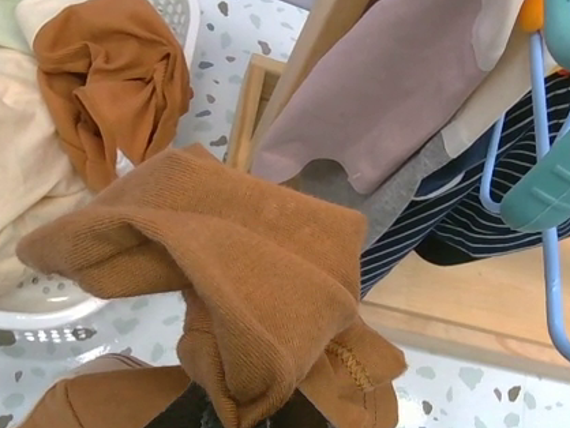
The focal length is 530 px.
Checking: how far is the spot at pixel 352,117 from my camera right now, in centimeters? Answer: Depth: 26.1cm.
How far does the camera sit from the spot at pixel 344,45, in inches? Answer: 9.3in from the camera.
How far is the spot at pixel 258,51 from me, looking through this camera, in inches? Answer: Roughly 23.6in.
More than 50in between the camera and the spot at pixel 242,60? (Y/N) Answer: N
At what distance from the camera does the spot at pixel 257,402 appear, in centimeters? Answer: Around 9.5cm.
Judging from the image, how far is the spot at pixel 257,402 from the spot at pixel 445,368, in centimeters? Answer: It's about 47.6cm.
